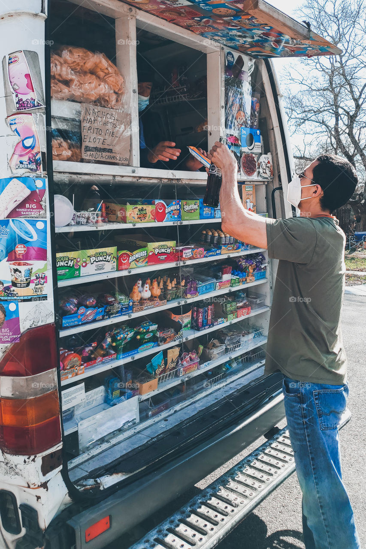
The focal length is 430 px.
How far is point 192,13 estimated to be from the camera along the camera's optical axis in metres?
2.54

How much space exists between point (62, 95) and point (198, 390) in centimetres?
224

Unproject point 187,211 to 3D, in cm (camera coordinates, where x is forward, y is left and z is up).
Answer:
(320, -3, 47)

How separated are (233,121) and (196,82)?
0.63 m

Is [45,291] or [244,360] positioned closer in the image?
[45,291]

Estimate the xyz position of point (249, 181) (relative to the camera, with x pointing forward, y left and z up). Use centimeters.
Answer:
(369, -57, 79)

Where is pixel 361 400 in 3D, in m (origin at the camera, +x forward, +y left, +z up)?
(4.77, -1.96, -1.39)

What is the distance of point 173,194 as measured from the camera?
3.62 meters

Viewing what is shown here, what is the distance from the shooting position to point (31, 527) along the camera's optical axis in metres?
1.81

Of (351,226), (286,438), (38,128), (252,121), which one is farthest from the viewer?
(351,226)

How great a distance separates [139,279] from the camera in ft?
9.80

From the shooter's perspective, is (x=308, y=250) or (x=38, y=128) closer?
(x=38, y=128)

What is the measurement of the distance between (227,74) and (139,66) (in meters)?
1.02

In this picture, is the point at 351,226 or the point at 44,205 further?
the point at 351,226

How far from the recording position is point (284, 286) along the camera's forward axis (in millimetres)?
2369

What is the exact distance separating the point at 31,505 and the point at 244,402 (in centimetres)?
164

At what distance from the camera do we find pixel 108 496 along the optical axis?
2.01m

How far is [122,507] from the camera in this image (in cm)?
200

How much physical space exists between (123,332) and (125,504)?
109 cm

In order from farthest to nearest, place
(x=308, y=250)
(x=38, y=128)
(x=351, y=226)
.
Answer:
(x=351, y=226), (x=308, y=250), (x=38, y=128)

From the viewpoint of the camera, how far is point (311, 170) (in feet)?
7.80

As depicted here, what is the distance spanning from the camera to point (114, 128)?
8.47ft

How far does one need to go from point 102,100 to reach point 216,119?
3.30 feet
